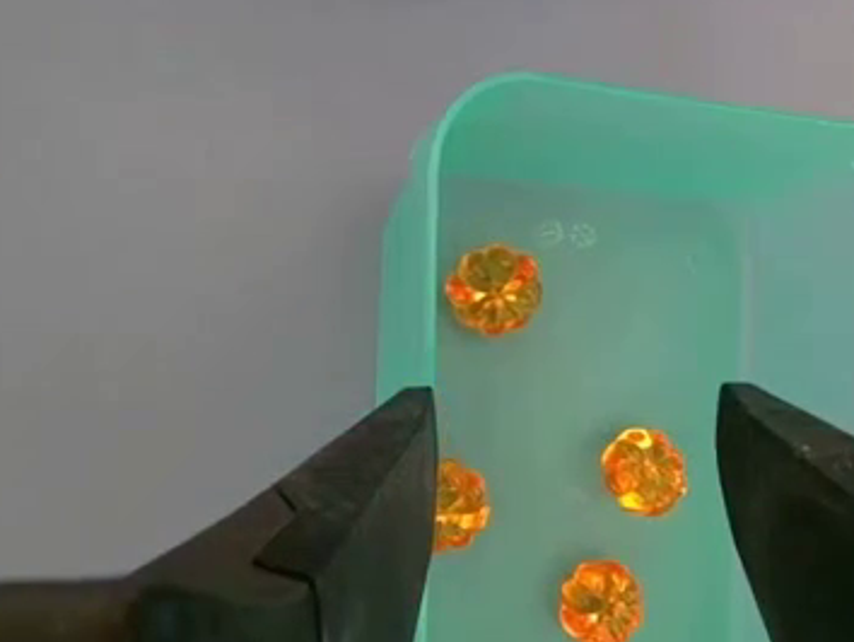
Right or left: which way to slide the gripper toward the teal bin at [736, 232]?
Right
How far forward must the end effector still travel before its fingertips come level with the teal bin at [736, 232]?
0.125 m
